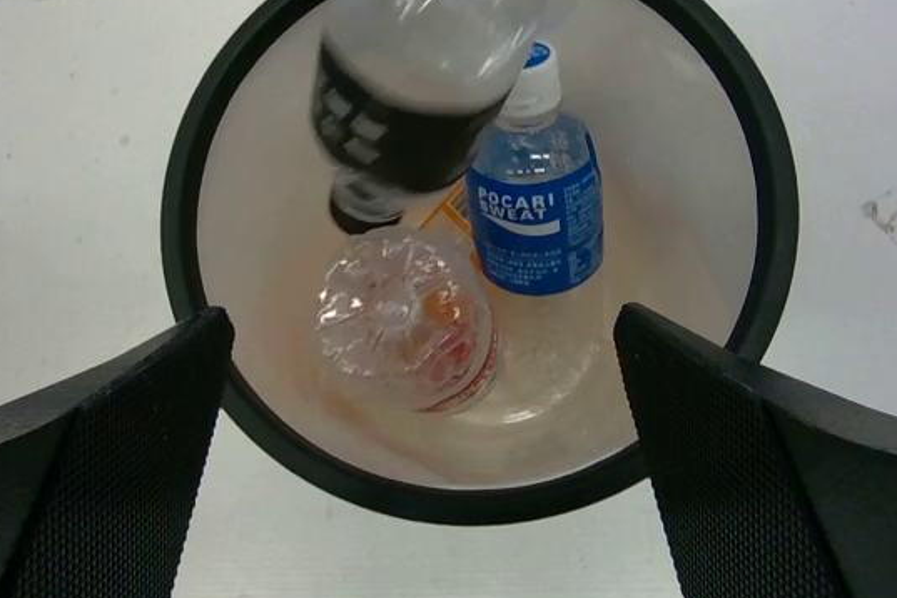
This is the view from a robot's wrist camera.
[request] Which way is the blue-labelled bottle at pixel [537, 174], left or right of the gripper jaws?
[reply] Right
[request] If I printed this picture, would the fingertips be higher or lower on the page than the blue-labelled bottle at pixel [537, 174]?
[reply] Lower
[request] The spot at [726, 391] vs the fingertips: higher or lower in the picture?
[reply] Lower
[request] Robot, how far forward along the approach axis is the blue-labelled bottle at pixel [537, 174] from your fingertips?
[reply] 11.4 centimeters
